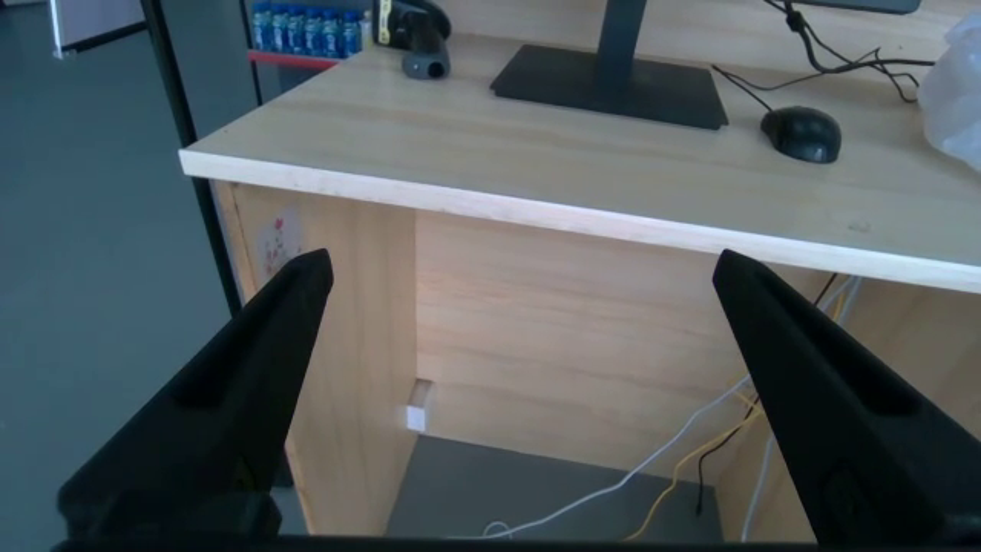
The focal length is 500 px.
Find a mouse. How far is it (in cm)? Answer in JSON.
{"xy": [802, 131], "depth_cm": 41.4}
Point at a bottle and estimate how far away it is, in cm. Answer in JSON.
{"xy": [331, 25], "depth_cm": 132.1}
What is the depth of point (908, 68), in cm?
62.3
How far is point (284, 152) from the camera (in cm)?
33.3
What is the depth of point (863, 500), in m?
0.077
